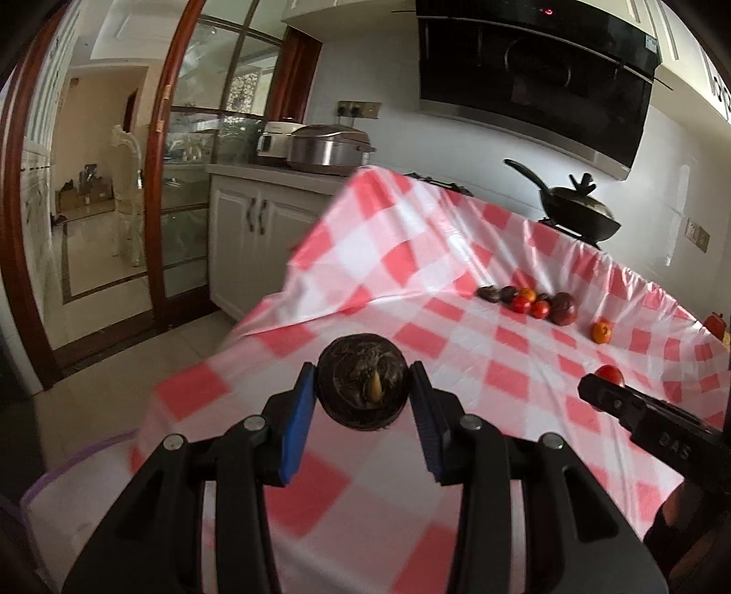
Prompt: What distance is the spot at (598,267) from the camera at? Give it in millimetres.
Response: 420 millimetres from the camera.

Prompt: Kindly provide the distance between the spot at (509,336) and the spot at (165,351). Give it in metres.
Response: Around 1.317 metres.

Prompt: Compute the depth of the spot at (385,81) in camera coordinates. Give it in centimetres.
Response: Looks like 106.1 centimetres.

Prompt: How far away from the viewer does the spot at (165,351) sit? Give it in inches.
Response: That's 40.9 inches.

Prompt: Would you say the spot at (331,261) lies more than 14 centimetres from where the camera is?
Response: yes

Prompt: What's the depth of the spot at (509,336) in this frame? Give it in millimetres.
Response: Its depth is about 374 millimetres.

